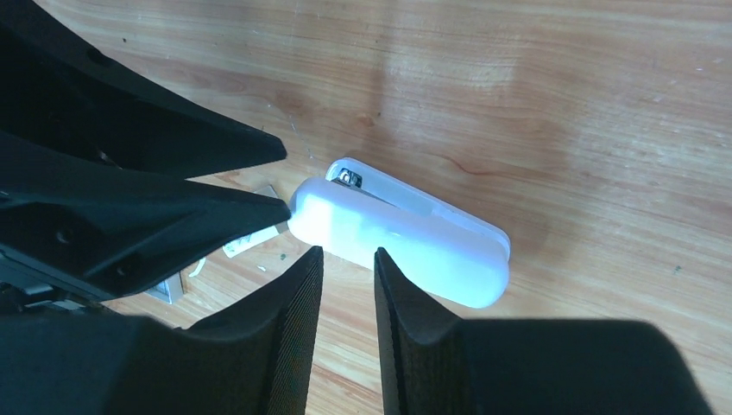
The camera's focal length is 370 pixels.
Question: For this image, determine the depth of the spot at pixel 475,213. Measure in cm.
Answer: 19.1

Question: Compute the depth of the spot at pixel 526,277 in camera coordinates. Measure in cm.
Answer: 19.2

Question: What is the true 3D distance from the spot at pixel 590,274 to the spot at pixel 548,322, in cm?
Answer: 17.3

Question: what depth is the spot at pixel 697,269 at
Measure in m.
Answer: 0.158

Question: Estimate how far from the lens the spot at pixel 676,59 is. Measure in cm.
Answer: 13.8

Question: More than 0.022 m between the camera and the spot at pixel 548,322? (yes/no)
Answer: yes

